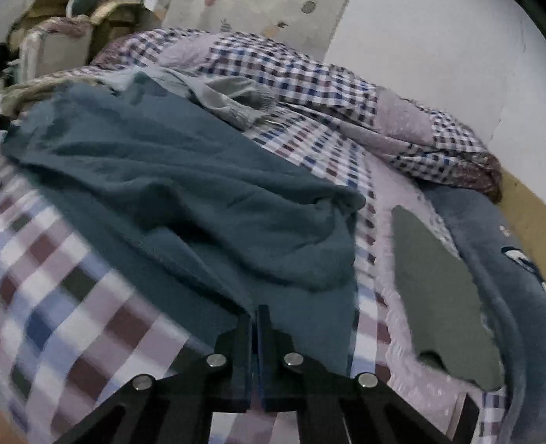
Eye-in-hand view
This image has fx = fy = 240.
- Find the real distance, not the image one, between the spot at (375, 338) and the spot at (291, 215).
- 14.2 centimetres or so.
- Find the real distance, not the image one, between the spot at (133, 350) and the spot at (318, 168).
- 43.6 centimetres or so.
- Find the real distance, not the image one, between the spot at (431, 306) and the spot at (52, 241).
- 41.5 centimetres or so.
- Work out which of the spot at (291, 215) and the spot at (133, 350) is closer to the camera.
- The spot at (133, 350) is nearer the lens.
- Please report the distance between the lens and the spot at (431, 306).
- Close to 25.3 centimetres.
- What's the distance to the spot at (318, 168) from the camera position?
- Around 46.6 centimetres.
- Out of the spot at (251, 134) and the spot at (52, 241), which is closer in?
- The spot at (52, 241) is nearer.
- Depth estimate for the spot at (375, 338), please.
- About 19.1 centimetres from the camera.
